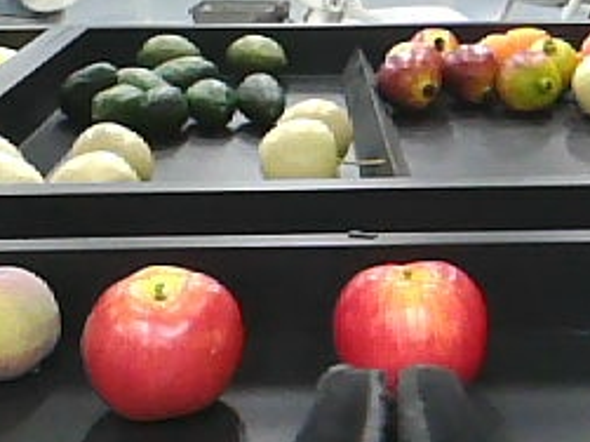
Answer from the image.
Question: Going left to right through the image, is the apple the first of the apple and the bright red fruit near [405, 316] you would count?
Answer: yes

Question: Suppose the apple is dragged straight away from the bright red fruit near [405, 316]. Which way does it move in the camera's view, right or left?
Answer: left

